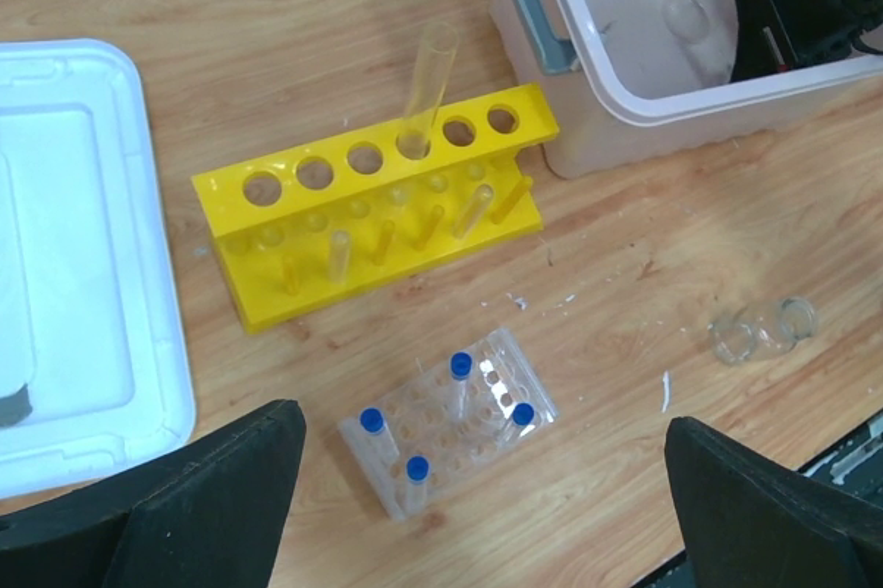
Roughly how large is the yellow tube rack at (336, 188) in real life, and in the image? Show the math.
Physical span ≈ 22.9 cm
Edge pixels: (218, 256), (514, 157)
Span in the image = √((514 - 218)² + (256 - 157)²) = 312 px
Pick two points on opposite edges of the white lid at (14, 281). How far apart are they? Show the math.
Physical span ≈ 29.7 cm
Edge pixels: (4, 44), (23, 491)
Span in the image = √((23 - 4)² + (491 - 44)²) = 447 px
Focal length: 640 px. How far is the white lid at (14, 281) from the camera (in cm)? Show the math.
Depth = focal length × physical span / span in the image = 640 × 29.7 / 447 = 42.5 cm
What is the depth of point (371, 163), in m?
0.393
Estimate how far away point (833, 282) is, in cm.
56.9
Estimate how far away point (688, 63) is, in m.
0.573
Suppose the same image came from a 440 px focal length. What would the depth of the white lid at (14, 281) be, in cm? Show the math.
Depth = focal length × physical span / span in the image = 440 × 29.7 / 447 = 29.2 cm
